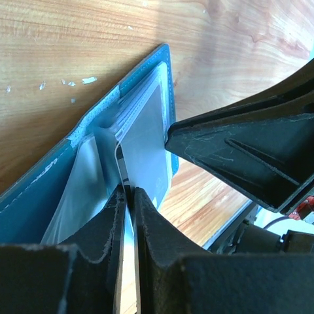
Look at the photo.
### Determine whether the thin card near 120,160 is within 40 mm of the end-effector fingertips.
Yep.

